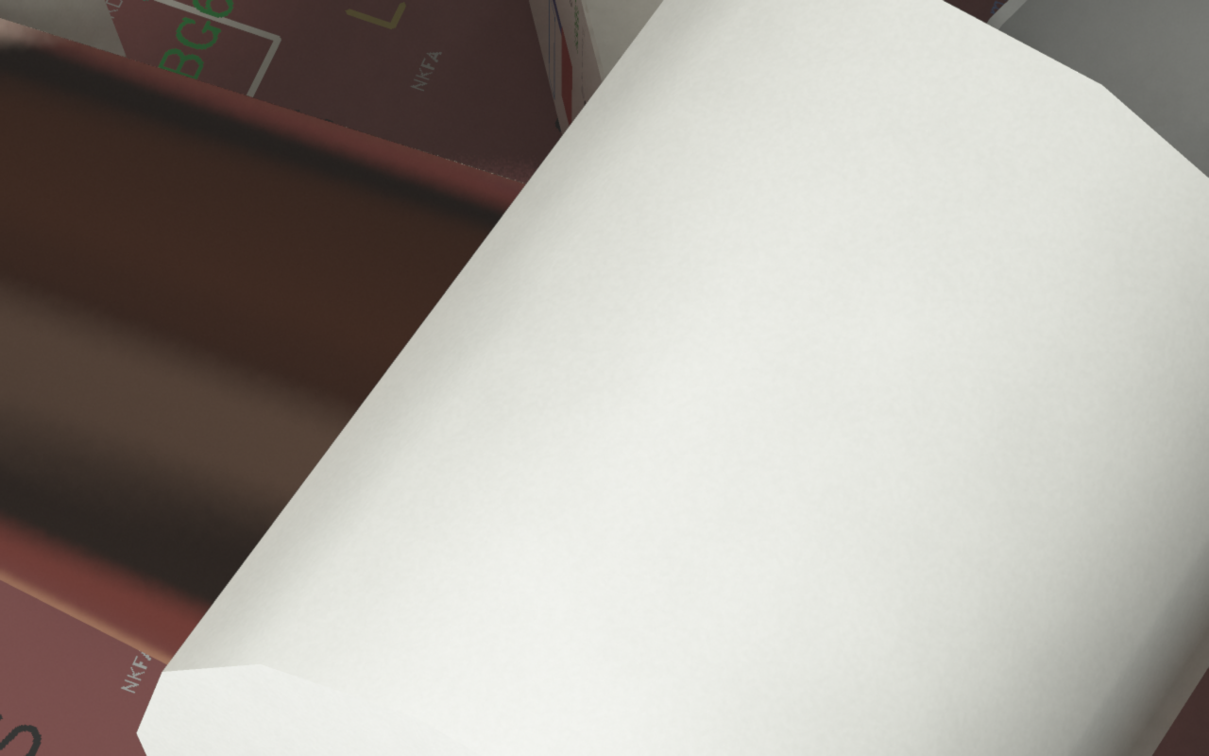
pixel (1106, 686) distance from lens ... 23.9 in
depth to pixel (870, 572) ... 23.2 in
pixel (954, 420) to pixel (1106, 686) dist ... 1.4 in
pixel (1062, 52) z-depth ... 46.0 in
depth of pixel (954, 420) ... 23.5 in
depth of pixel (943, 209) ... 23.9 in
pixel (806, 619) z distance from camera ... 23.0 in
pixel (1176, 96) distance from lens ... 46.5 in
